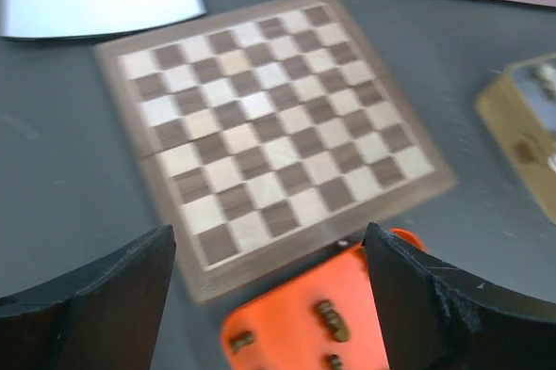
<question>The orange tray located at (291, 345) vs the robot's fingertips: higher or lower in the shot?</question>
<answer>Lower</answer>
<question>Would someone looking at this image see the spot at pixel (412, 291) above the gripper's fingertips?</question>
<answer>No</answer>
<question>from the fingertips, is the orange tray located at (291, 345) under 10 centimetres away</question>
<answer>No</answer>
